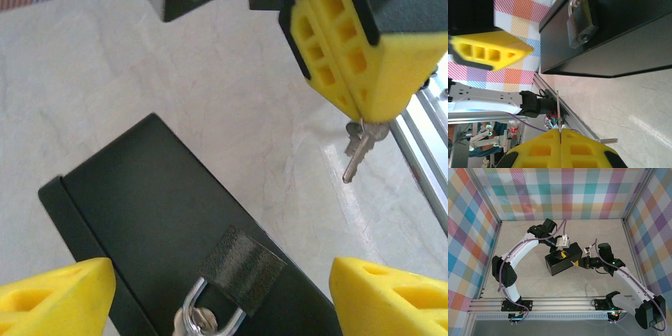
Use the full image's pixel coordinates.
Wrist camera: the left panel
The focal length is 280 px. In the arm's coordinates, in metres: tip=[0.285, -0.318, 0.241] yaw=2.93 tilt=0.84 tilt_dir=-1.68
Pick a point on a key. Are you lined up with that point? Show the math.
Key: pixel (357, 144)
Going straight down, the gripper lands at: (231, 274)
Error right in the image ≈ 0.060 m
Error up in the image ≈ 0.054 m
Image right, in the arm's axes = (cos(yaw), sin(yaw)) = (cos(2.93), sin(2.93)) = (-0.978, 0.210)
Image up, in the arm's axes = (-sin(yaw), cos(yaw)) = (-0.210, -0.978)
Move = error right · image right + error up · image up = 0.060 · (-0.978, 0.210) + 0.054 · (-0.210, -0.978) = (-0.070, -0.040) m
New position = tip + move = (0.285, -0.318) + (-0.070, -0.040) = (0.215, -0.358) m
Length of the move = √((-0.070)² + (-0.040)²) = 0.081 m
Lined up (within 0.02 m)? 0.081 ≥ 0.02, so no
